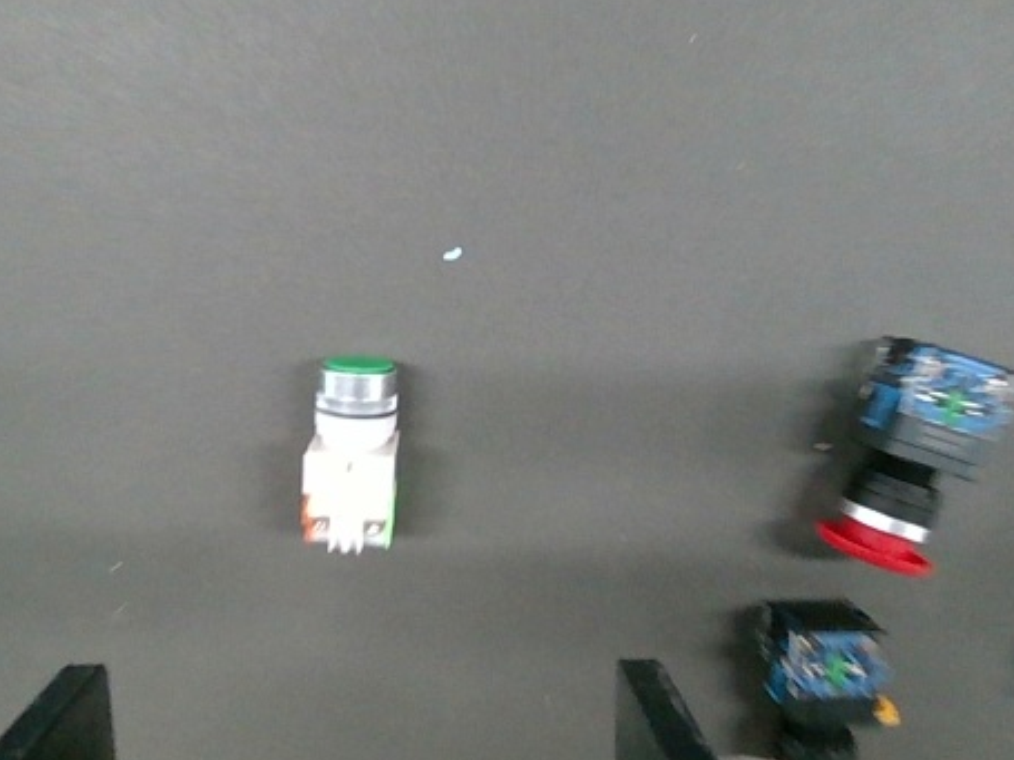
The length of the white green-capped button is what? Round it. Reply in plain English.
0.07 m.

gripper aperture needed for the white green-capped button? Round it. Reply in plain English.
Approximately 0.03 m.

